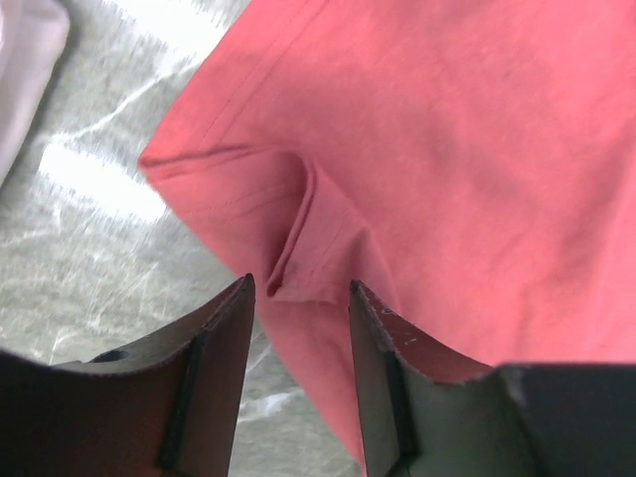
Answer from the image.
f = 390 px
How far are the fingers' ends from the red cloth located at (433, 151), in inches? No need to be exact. 4 in
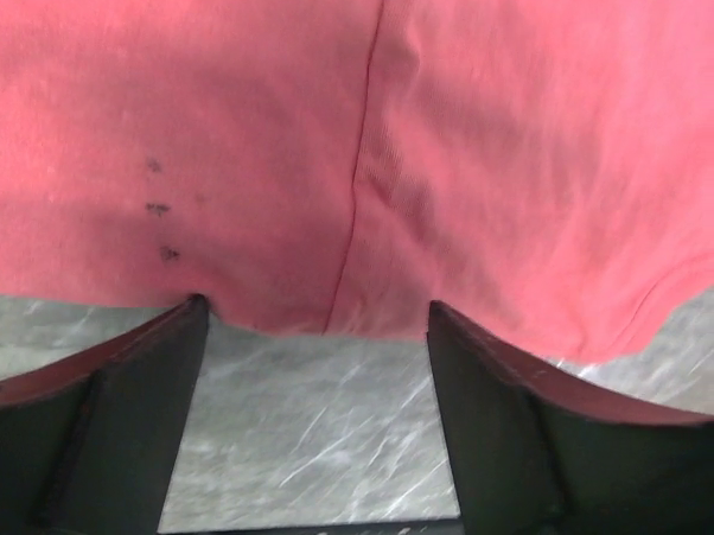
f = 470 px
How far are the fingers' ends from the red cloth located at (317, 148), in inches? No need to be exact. 2 in
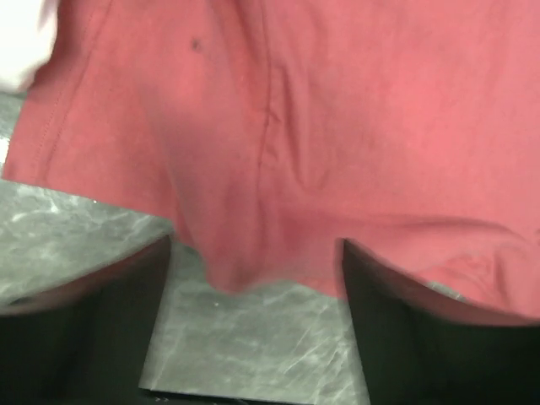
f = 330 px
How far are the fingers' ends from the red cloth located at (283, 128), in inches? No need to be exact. 4 in
